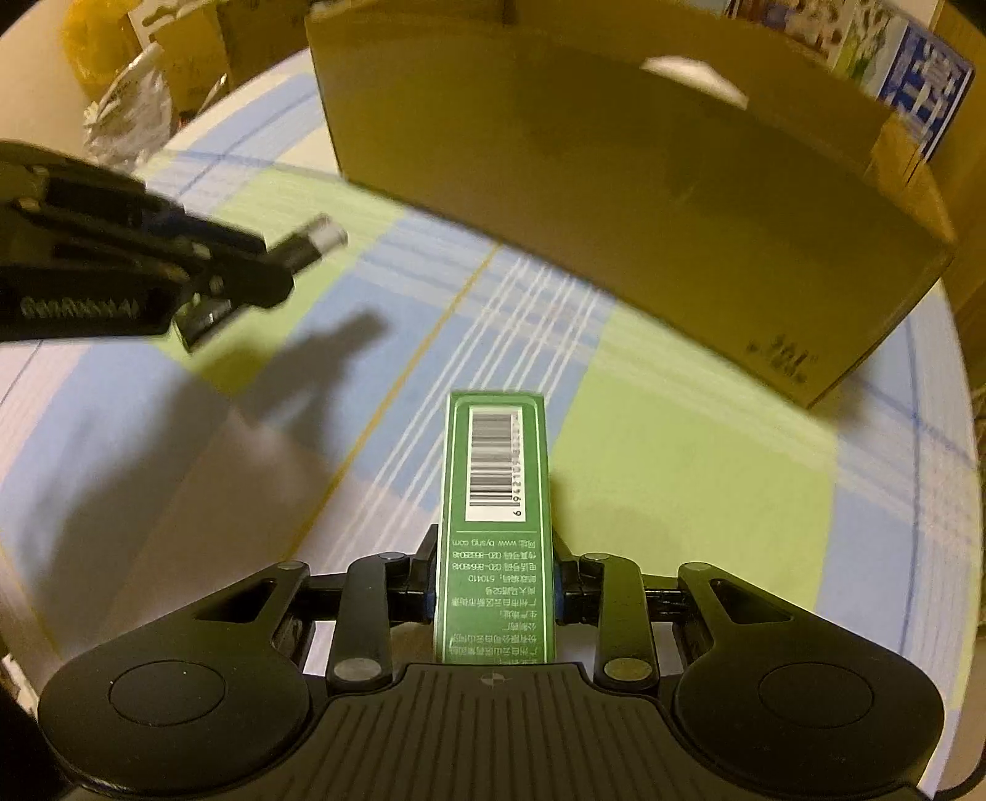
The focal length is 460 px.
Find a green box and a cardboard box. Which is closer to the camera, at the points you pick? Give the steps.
Green box: at (494, 607), depth ~ 9.4 cm
Cardboard box: at (786, 229), depth ~ 14.1 cm
Comparison: 9.4 < 14.1
Answer: green box
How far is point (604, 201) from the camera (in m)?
0.187
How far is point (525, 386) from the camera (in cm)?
21.0
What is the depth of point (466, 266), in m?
0.245
